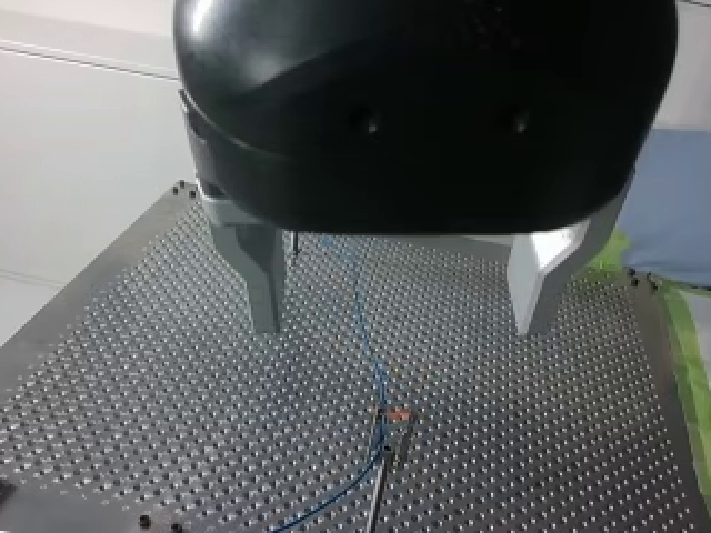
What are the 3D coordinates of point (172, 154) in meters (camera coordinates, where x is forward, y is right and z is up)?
(1.683, -0.455, 0.278)

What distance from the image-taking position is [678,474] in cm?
72.8

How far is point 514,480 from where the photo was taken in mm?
691

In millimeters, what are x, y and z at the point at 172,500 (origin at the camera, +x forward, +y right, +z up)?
(619, -170, -217)

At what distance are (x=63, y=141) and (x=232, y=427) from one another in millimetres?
1290

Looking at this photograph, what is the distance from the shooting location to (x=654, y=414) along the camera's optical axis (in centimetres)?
80.8

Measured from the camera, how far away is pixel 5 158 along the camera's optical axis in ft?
5.886

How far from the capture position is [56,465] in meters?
0.636

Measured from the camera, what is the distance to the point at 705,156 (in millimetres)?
1436

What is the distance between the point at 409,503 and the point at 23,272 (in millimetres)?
1711

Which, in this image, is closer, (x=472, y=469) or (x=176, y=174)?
(x=472, y=469)

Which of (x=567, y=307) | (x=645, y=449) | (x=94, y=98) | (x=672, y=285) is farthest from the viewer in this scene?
(x=94, y=98)

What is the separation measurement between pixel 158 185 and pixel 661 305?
1.231 m

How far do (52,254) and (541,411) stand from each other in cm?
159.6

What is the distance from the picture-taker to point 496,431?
29.52 inches

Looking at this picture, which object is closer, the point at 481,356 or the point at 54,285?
the point at 481,356

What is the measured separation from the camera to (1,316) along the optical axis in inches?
74.27
